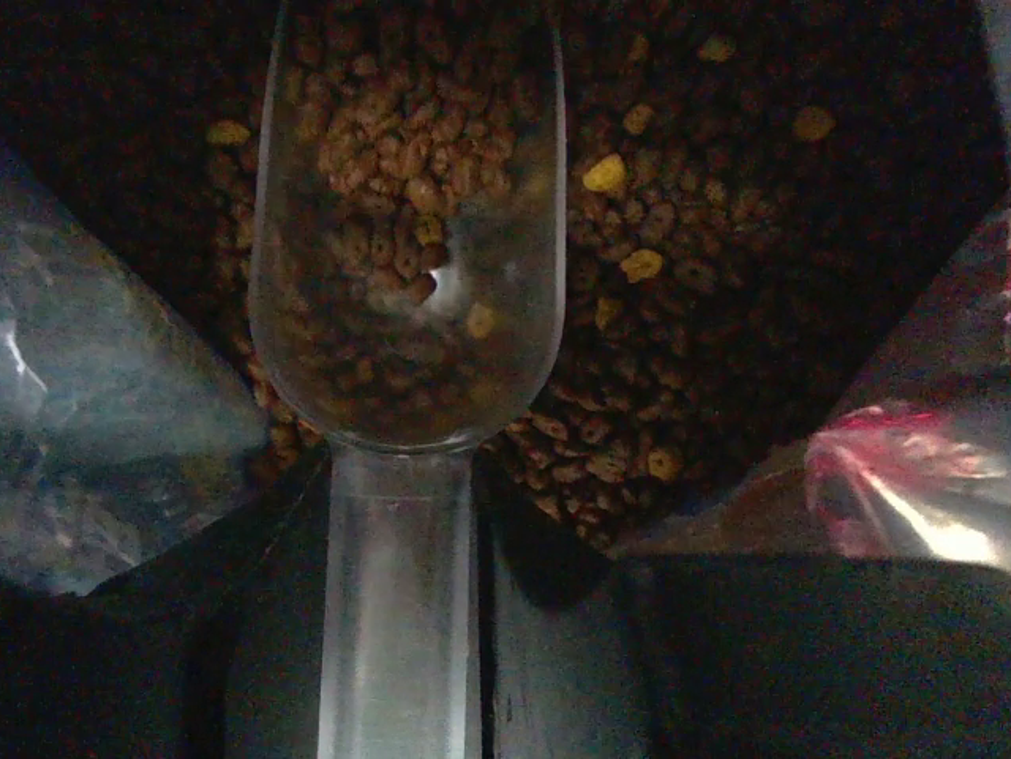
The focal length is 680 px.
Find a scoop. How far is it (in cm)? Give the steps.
Position in the image: (406, 253)
Edges: (270, 379), (544, 379)
Size in the image = 544 − 270 = 274 px
Real size ≈ 5.3 cm
Distance = focal length × real size / size in the image = 680 × 5.3 / 274 = 13.2 cm
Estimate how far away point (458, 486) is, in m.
0.125
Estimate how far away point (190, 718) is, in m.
0.061
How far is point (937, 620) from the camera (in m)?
0.033
